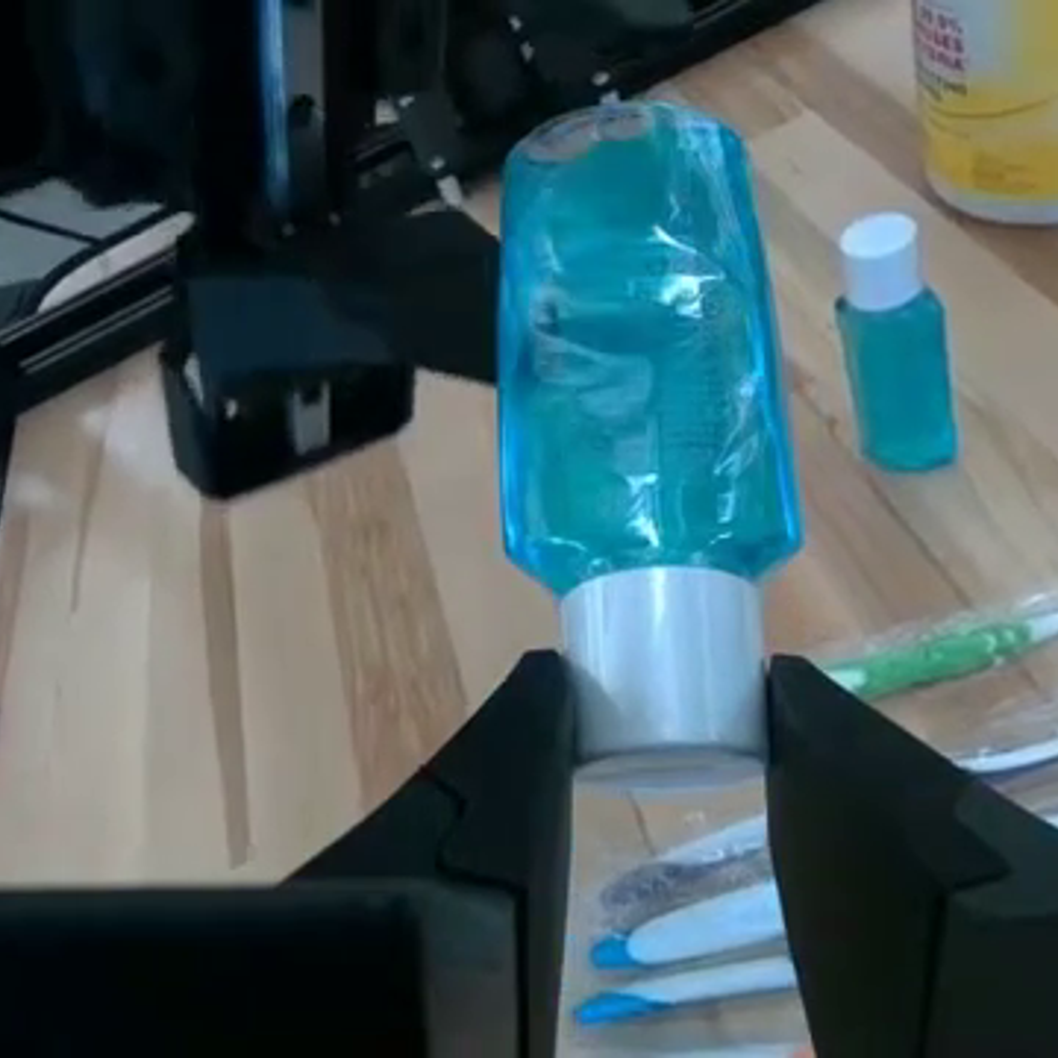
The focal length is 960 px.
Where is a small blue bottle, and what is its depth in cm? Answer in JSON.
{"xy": [891, 321], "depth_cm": 29.4}
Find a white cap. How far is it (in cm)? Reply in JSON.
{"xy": [880, 245], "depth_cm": 28.1}
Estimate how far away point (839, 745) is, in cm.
8.1
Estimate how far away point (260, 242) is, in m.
0.181
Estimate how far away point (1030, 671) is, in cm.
27.9
